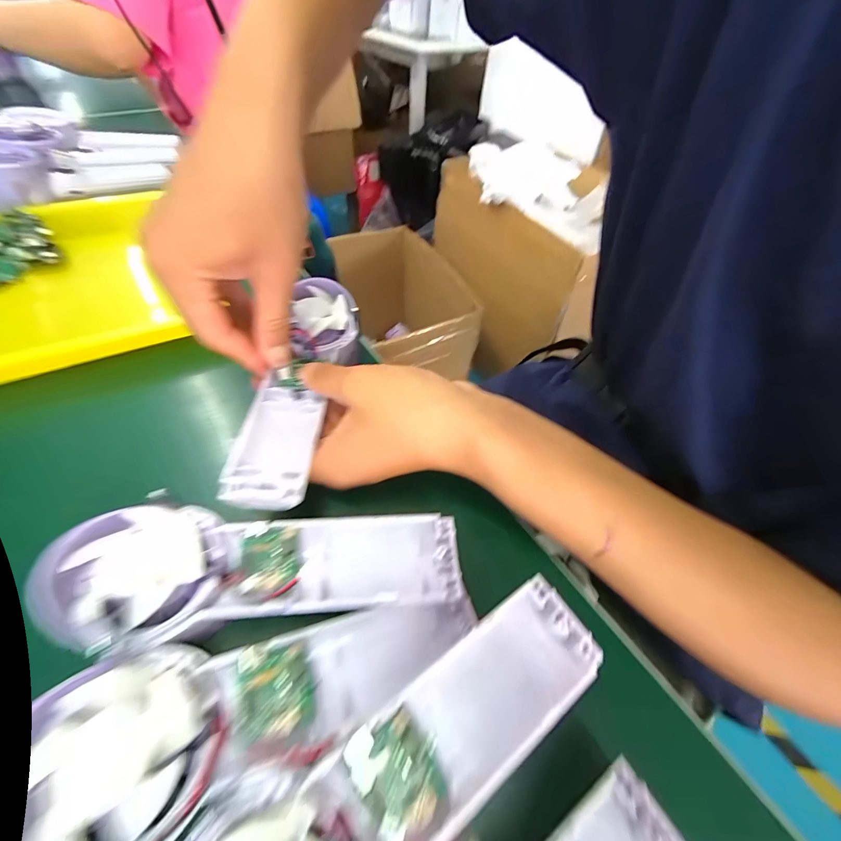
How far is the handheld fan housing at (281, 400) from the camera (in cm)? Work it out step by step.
Edges: (335, 281), (249, 510)
Physical size ≈ 16.3 cm
Apparent size = √((335 − 249)² + (510 − 281)²) = 245 px
Focal length ≈ 370 px
Depth = focal length × physical size / apparent size = 370 × 16.3 / 245 = 24.6 cm
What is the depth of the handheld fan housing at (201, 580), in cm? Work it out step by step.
Edges: (24, 599), (456, 531)
Physical size ≈ 21.2 cm
Apparent size = √((456 − 24)² + (599 − 531)²) = 437 px
Depth = focal length × physical size / apparent size = 370 × 21.2 / 437 = 17.9 cm
